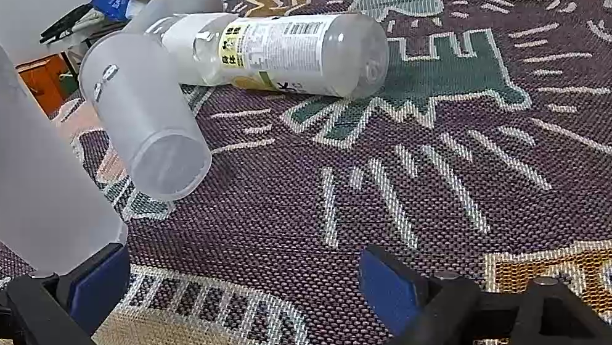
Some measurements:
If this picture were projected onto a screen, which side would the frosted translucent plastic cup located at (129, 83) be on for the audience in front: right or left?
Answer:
Left.
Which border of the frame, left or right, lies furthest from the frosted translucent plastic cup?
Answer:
Right.
